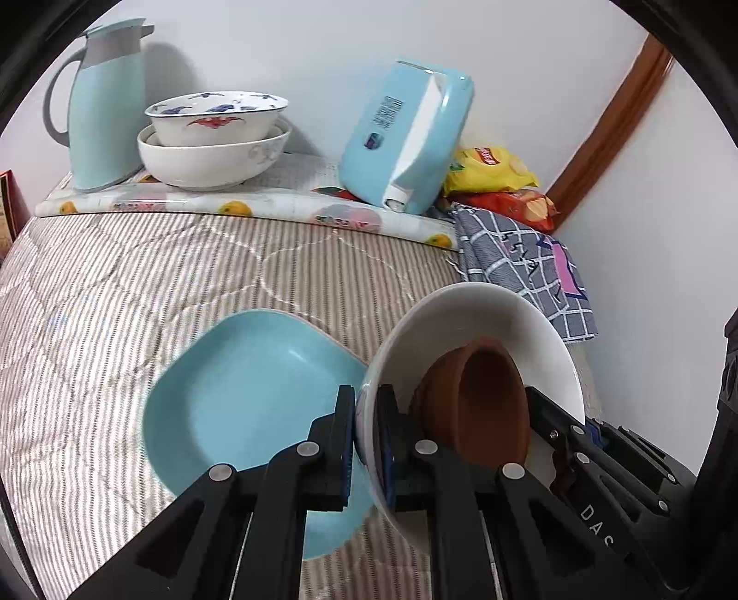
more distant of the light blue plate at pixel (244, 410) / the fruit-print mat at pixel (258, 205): fruit-print mat
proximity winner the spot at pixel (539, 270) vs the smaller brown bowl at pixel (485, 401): smaller brown bowl at pixel (485, 401)
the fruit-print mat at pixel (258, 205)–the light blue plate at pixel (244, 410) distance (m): 0.209
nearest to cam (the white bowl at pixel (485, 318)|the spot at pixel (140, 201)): white bowl at pixel (485, 318)
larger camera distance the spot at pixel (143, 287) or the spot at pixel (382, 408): spot at pixel (143, 287)
